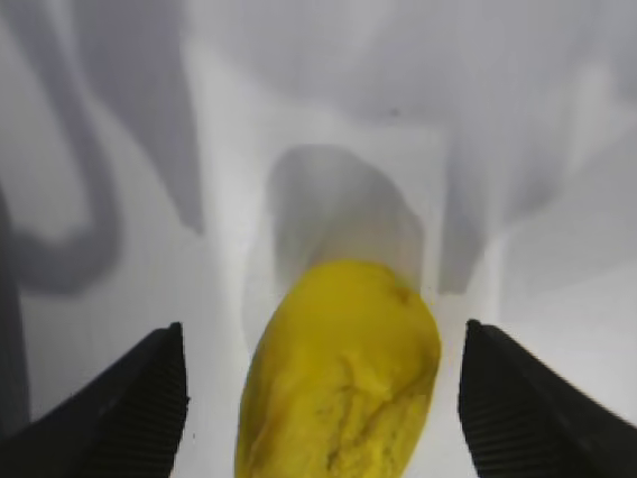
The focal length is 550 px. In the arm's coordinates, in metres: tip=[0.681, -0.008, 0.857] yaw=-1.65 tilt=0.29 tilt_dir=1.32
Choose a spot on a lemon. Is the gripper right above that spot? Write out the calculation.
Lemon: at (340, 392)
Where the gripper would land: (320, 364)
Error right in the image ≈ 0.006 m
Error up in the image ≈ -0.002 m
Image right, in the arm's axes = (cos(yaw), sin(yaw)) = (cos(-1.65), sin(-1.65)) = (-0.079, -0.997)
Image up, in the arm's axes = (-sin(yaw), cos(yaw)) = (0.997, -0.079)
Move = error right × image right + error up × image up = 0.006 × (-0.079, -0.997) + (-0.002) × (0.997, -0.079) = (-0.002, -0.006) m
Goal = tip + move = (0.681, -0.008) + (-0.002, -0.006) = (0.679, -0.014) m
Distance to move = √((-0.002)² + (-0.006)²) = 0.006 m
Lined up (within 0.02 m)? 0.006 < 0.02, so yes
